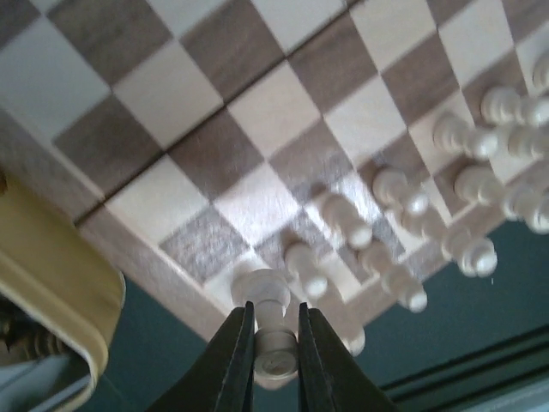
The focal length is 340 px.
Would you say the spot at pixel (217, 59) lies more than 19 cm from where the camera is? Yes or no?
no
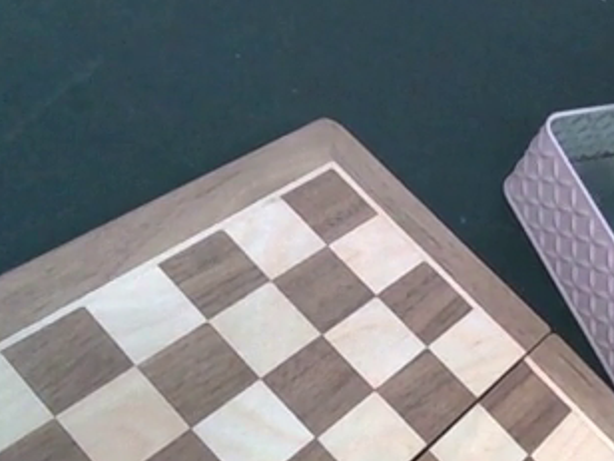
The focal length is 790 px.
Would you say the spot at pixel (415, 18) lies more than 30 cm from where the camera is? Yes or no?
yes
